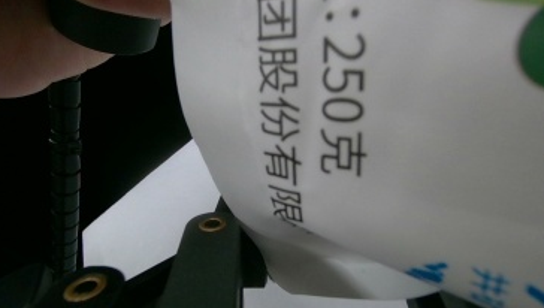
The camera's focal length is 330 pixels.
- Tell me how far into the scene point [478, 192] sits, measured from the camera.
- 0.045 metres.
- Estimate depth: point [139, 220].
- 0.351 metres.
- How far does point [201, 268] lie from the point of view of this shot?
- 0.068 metres.
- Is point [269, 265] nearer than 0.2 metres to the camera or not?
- Yes.
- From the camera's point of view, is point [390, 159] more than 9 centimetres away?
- No.
